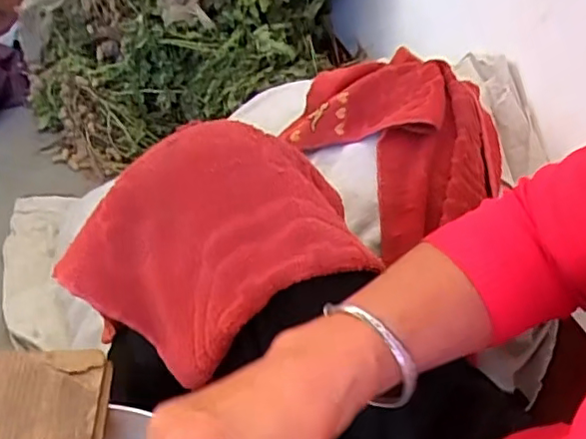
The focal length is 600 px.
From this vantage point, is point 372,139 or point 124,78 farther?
point 124,78

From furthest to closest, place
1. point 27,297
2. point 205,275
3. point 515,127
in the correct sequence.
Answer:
point 27,297, point 515,127, point 205,275

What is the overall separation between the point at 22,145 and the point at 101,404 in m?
0.947

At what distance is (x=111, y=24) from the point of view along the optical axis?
3.828 feet

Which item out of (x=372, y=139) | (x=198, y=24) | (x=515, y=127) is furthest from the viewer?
(x=198, y=24)

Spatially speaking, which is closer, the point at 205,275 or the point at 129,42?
the point at 205,275

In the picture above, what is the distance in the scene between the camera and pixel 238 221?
39.4 cm

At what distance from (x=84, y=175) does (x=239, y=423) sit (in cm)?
96.1

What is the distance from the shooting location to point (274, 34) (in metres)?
1.009

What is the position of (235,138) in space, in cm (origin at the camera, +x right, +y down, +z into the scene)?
(-4.0, -5.6, 41.7)

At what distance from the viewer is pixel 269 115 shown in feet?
2.684

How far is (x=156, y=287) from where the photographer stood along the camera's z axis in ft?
1.407

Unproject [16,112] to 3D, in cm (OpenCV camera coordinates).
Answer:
(-61.1, -23.7, 132.6)

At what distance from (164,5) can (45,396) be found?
75.6 centimetres

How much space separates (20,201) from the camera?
42.09 inches

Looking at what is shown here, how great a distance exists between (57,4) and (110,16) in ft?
0.608

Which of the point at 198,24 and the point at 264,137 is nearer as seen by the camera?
the point at 264,137

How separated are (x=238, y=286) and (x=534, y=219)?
185 millimetres

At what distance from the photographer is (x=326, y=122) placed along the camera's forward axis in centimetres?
62.5

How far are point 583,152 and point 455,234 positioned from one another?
0.285ft

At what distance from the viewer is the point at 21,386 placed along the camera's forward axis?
16.27 inches

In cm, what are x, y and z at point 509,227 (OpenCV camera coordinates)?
(12.8, 0.5, 35.5)

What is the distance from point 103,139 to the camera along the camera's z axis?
1.155 meters
